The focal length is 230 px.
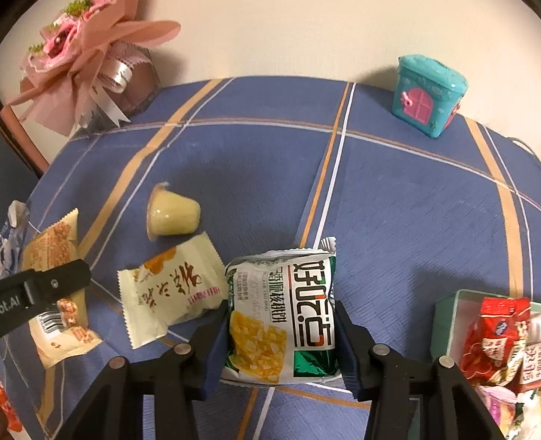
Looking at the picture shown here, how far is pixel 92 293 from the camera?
164mm

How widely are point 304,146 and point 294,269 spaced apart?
151 millimetres

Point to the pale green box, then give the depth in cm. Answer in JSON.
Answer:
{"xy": [446, 311], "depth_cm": 10.3}

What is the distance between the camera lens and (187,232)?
177 mm

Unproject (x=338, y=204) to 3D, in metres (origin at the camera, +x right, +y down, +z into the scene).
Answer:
(0.053, -0.013, 0.177)

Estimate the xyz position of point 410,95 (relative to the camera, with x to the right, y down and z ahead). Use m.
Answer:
(0.160, -0.151, 0.204)

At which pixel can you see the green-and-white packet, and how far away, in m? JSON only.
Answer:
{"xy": [280, 314], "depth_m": 0.093}

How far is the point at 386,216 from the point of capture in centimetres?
16.6

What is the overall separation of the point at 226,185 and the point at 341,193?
101 mm

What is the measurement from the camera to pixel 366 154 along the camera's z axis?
0.20 m

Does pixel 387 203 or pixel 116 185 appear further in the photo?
pixel 116 185

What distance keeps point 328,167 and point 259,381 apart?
17.4 centimetres

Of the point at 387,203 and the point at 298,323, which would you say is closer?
the point at 298,323

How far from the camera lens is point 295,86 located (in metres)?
0.30

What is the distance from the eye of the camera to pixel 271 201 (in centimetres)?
18.7

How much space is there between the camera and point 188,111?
0.990 feet

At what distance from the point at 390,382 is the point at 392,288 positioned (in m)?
0.10

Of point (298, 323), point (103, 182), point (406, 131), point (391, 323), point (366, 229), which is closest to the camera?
point (298, 323)

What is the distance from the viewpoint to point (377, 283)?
0.14 meters
